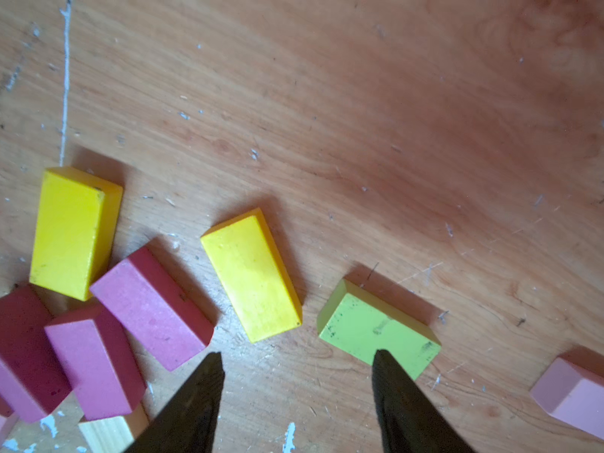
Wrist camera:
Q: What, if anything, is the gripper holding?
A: The gripper does not appear to be holding anything.
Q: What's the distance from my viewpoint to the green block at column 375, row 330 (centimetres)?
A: 13.5 centimetres
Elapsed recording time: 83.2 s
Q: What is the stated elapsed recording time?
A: 83.2 seconds
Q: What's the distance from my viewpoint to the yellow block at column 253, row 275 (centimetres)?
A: 12.8 centimetres
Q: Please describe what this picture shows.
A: The picture shows several rectangular blocks in yellow, green, pink and magenta scattered on a worn wooden surface, with two dark gripper fingers at the bottom edge.
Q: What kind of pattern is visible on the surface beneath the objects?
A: A wood grain pattern
